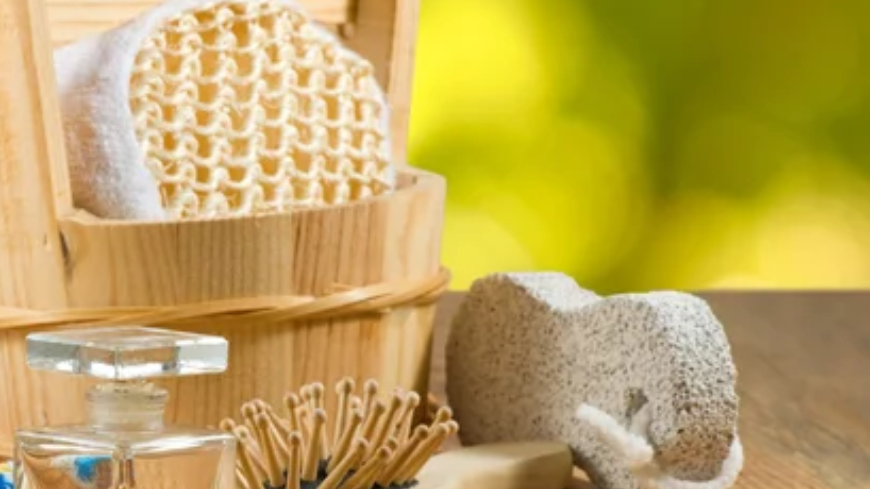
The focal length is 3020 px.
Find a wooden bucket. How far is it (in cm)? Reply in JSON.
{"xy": [183, 264], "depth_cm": 112.7}
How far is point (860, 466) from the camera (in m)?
1.222
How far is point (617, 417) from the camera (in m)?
1.157
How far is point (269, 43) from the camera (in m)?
1.209
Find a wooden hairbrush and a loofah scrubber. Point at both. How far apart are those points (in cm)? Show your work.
Wooden hairbrush: at (369, 473), depth ≈ 108.5 cm
Loofah scrubber: at (222, 111), depth ≈ 118.5 cm
Difference across the image ≈ 14.5 cm
Depth difference = 118.5 − 108.5 = 10.0 cm
Total distance = √(difference across the image² + depth difference²) = √(14.5² + 10.0²) = 17.6 cm
